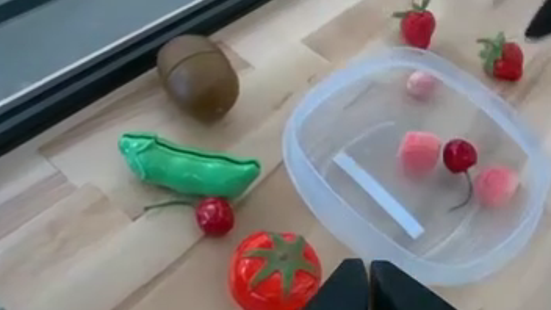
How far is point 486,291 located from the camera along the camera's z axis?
1.078 feet

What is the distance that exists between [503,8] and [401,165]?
0.876ft

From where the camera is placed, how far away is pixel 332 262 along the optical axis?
1.079ft

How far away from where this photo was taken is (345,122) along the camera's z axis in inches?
15.84

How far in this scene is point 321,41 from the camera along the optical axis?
46.0cm

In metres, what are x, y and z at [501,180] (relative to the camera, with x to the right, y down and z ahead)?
(0.164, 0.018, 0.353)

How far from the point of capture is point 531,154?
0.345 metres

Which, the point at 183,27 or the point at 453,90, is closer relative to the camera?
the point at 453,90

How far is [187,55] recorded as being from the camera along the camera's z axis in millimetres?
366

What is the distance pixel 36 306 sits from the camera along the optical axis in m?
0.294

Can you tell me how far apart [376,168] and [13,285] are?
24.7 centimetres

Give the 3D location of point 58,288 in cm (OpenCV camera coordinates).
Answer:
(-12.5, 7.8, 30.1)

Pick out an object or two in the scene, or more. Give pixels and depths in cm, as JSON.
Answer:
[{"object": "cherry", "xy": [459, 155], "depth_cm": 36.9}]

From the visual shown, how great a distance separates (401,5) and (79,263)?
0.380 m

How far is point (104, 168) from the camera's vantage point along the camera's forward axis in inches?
13.92

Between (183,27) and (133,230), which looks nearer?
(133,230)

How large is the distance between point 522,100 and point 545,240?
14.6 cm

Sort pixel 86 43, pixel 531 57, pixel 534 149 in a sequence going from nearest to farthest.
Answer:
1. pixel 534 149
2. pixel 531 57
3. pixel 86 43
